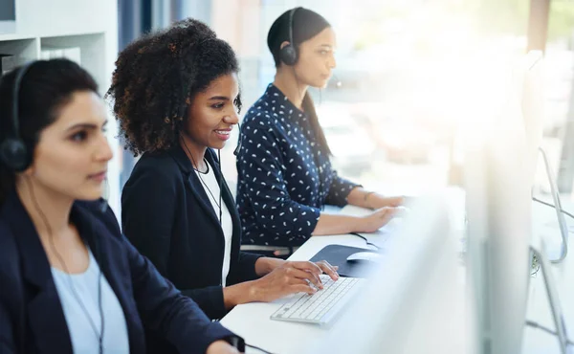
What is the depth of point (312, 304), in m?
1.32
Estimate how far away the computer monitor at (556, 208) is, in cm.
164.6
